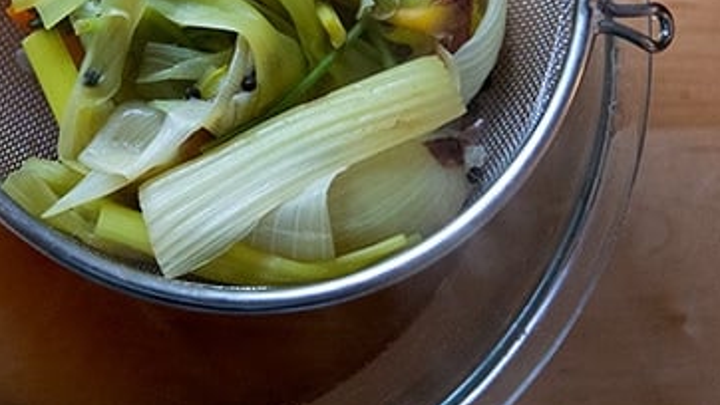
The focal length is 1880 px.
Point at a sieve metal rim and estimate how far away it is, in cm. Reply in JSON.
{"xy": [207, 290], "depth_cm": 51.6}
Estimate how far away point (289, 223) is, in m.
0.510
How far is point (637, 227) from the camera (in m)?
0.574
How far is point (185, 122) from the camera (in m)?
0.514
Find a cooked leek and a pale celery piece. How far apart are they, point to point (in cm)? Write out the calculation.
Cooked leek: pixel (239, 253), depth ≈ 51.7 cm
Pale celery piece: pixel (291, 157), depth ≈ 50.4 cm
Gap across the image ≈ 3.0 cm
Depth gap = 51.7 - 50.4 = 1.3 cm
Distance = sqrt(gap across the image^2 + depth gap^2) = sqrt(3.0^2 + 1.3^2) = 3.3 cm
